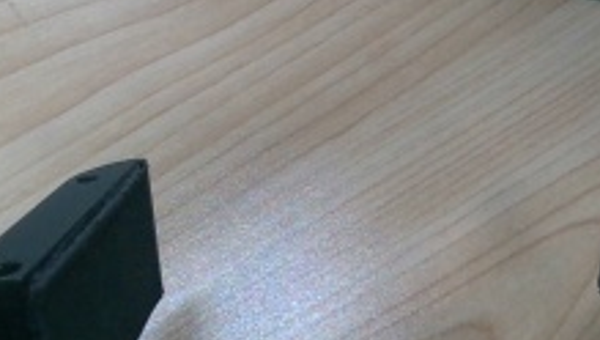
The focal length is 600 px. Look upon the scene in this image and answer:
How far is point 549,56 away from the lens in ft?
0.521

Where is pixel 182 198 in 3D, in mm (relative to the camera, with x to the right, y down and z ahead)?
(-25, 7, 133)

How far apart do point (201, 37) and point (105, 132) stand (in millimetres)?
37

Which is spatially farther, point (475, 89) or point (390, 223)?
point (475, 89)

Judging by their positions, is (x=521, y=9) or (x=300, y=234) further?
(x=521, y=9)

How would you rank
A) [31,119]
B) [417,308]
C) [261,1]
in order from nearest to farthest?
[417,308]
[31,119]
[261,1]

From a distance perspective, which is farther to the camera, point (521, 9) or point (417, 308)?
point (521, 9)

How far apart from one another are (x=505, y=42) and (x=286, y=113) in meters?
0.065

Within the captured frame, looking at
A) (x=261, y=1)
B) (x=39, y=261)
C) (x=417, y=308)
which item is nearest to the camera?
(x=39, y=261)

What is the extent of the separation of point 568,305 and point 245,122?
3.29 inches

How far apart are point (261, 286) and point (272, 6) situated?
8.1cm

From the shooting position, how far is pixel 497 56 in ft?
0.519

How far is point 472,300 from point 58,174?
0.308 feet

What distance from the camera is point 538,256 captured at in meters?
0.126

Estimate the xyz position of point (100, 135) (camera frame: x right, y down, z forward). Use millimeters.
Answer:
(-46, -8, 141)

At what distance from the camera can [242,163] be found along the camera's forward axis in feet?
0.453

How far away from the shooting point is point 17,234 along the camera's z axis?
0.256 ft

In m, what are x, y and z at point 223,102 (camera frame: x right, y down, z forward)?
(-0.018, -0.016, 0.148)

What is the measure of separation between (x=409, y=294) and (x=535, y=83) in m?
0.070

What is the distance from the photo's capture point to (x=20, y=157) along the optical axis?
138 millimetres

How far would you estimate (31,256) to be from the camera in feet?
0.237

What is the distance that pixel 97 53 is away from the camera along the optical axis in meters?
0.156

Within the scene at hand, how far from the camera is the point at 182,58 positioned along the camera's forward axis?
15.5cm
